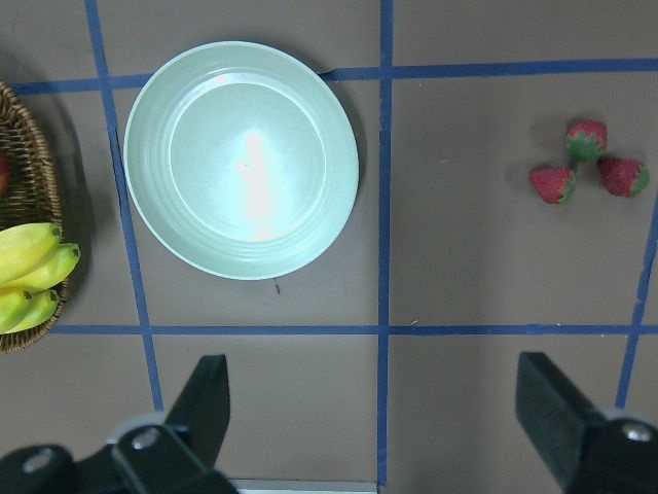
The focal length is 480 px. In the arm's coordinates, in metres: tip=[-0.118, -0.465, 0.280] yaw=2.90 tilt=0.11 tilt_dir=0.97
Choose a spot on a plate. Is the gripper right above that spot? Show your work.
Plate: at (241, 160)
Spot straight below the gripper: (369, 192)
Offset right in the picture ≈ -0.110 m
Offset up in the picture ≈ 0.032 m
Picture right, in the arm's axes = (cos(yaw), sin(yaw)) = (cos(2.90), sin(2.90)) = (-0.971, 0.239)
Picture up, in the arm's axes = (-sin(yaw), cos(yaw)) = (-0.239, -0.971)
Move = offset right × picture right + offset up × picture up = -0.110 × (-0.971, 0.239) + 0.032 × (-0.239, -0.971) = (0.099, -0.057) m
Goal = tip + move = (-0.118, -0.465) + (0.099, -0.057) = (-0.019, -0.522) m
Length of the move = √(0.099² + (-0.057)²) = 0.114 m
Lined up (within 0.02 m)? 0.114 ≥ 0.02, so no
